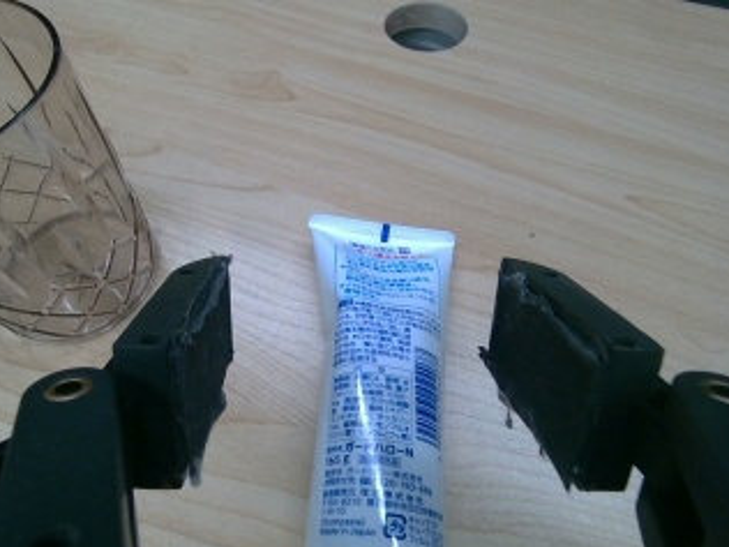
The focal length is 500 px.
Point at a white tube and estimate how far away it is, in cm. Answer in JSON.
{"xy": [381, 261], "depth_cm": 20.0}
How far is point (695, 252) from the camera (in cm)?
21.4
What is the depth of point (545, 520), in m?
0.16
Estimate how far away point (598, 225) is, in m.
0.22
